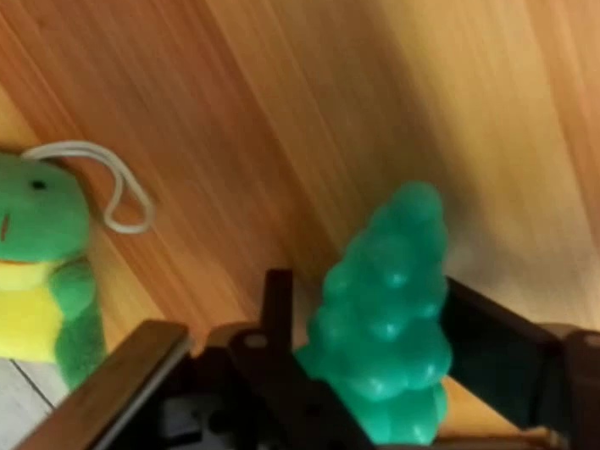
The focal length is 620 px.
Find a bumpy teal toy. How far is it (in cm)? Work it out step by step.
Pixel: (391, 342)
Edges: (314, 313), (441, 313)
Size in pixels = 441 − 314 = 127 px
Actual size ≈ 2.8 cm
Depth = focal length × actual size ÷ size in pixels = 620 × 2.8 ÷ 127 = 13.7 cm
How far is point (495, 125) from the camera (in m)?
0.139
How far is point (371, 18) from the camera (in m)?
0.131
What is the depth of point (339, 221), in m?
0.161
